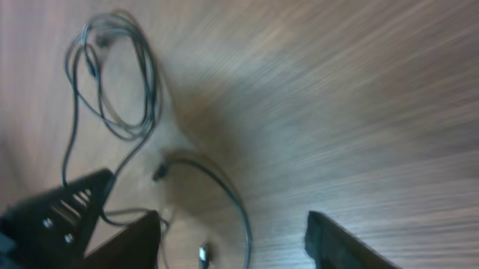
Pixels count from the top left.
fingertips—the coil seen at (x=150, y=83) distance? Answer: around 0.178 meters
